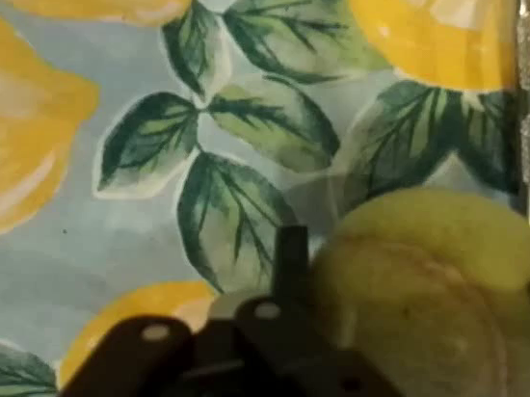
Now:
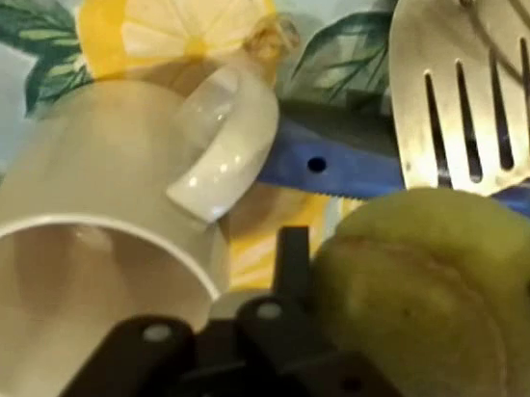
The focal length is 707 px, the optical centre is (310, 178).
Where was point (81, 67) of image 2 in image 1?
out of view
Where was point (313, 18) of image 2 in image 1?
hidden
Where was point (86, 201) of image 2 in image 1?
out of view
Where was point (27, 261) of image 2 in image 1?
out of view
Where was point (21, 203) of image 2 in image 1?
out of view
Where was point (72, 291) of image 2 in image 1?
out of view
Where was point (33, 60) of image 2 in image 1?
out of view
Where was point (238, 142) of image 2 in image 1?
out of view
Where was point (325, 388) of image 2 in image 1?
on the gripper
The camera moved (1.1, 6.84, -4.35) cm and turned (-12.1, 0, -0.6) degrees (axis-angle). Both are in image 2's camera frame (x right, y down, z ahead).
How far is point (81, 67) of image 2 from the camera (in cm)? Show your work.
In image 1: out of view, so can't triangulate
Depth by eye ≈ 26.7 cm
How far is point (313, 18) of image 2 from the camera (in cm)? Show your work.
In image 1: hidden, so can't triangulate
Depth by eye ≈ 26.2 cm
